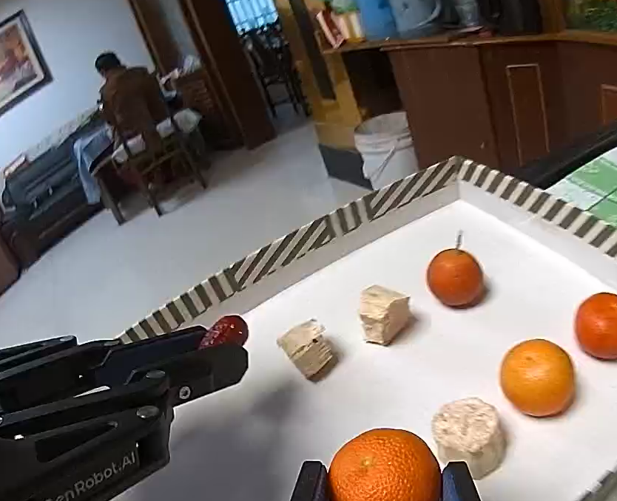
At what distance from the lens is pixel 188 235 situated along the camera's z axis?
102.33 inches

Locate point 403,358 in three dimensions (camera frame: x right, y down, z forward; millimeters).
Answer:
(48, 55, 224)

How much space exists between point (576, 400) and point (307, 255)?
185mm

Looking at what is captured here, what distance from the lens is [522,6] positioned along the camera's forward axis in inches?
44.60

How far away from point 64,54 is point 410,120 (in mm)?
4024

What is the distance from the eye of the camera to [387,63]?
6.506ft

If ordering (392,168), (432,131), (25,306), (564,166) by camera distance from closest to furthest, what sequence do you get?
(564,166)
(432,131)
(392,168)
(25,306)

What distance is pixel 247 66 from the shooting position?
11.564ft

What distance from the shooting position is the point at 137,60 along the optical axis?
433.9 cm

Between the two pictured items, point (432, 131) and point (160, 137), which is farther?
point (160, 137)

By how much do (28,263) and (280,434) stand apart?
4.50 meters

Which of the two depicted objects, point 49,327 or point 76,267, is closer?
point 49,327

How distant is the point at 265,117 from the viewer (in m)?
3.72

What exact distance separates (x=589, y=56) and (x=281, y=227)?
5.051 ft

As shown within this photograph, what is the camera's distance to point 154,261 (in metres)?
2.48

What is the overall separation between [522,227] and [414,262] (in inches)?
2.99

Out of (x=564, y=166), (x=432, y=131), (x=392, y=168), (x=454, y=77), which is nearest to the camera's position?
(x=564, y=166)

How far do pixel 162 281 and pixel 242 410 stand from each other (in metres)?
2.12

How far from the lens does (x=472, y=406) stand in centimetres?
16.8

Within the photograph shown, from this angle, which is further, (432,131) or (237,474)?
(432,131)

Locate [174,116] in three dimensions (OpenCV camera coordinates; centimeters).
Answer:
(-96.5, -99.3, 309.5)

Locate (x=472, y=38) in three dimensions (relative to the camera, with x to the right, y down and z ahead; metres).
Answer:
(0.473, -0.697, 1.271)

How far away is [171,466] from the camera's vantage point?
0.700ft
